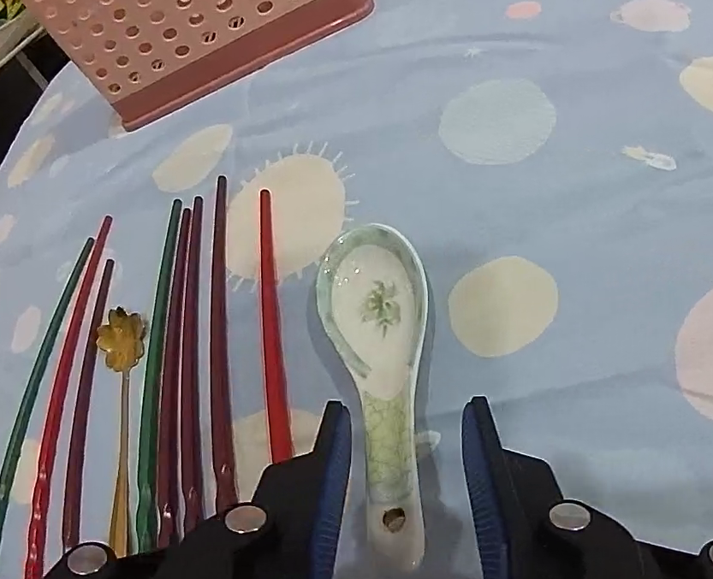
Farther one, the spot at pixel (8, 205) or the spot at pixel (663, 535)?
A. the spot at pixel (663, 535)
B. the spot at pixel (8, 205)
Answer:
B
Is the spot at pixel (420, 434) nearer to the camera than the spot at pixel (341, 433), or the other way round?
A. the spot at pixel (420, 434)
B. the spot at pixel (341, 433)
Answer:
B
Checking: how far is the spot at pixel (686, 320) from my camera right now?
A. 27 cm
B. 13 cm
Answer:
B
distance from camera to the spot at pixel (668, 434)?
A. 12 cm
B. 23 cm
Answer:
A
